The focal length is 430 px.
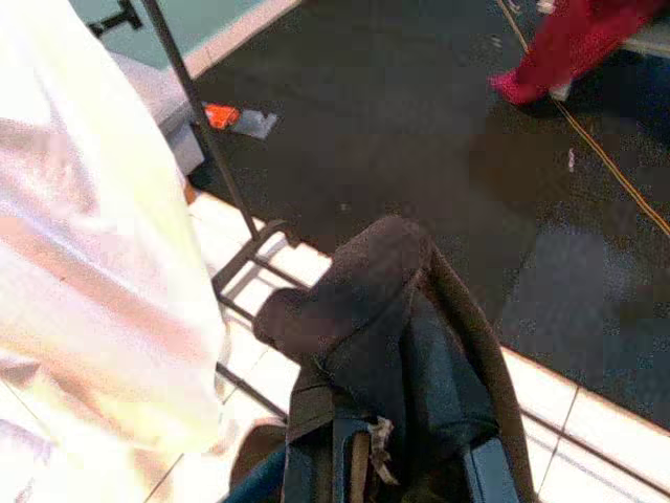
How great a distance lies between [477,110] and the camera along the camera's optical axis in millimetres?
1180

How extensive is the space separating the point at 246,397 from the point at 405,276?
832 mm

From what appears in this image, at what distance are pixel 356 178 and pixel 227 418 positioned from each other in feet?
2.08

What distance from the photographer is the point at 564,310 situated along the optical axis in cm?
83.2

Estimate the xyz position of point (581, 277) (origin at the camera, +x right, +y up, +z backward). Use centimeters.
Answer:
(50.7, -5.9, -86.6)

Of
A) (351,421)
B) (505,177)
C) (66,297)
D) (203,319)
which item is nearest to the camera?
(351,421)

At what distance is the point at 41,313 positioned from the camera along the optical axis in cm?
36.5

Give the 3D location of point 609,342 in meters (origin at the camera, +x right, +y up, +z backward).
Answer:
(0.515, -0.175, -0.789)

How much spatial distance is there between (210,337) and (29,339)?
358 millimetres

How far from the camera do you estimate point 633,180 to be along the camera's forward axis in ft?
3.22

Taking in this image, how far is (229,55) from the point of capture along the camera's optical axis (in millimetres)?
1495

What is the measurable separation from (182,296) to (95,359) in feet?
0.67

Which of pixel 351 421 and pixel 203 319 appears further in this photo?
pixel 203 319

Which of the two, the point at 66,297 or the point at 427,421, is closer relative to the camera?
the point at 427,421

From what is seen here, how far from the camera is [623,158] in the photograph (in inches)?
40.17

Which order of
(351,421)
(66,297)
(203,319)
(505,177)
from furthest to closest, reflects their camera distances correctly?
(505,177), (203,319), (66,297), (351,421)

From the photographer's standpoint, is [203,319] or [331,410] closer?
[331,410]

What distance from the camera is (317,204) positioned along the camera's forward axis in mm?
1059

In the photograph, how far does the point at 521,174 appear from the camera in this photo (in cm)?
103.3

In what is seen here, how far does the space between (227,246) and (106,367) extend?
2.064ft

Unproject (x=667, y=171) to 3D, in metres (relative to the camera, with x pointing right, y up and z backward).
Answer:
(0.777, 0.179, -0.984)

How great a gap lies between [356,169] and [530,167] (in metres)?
0.43

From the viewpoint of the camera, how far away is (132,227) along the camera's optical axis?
52.2 centimetres
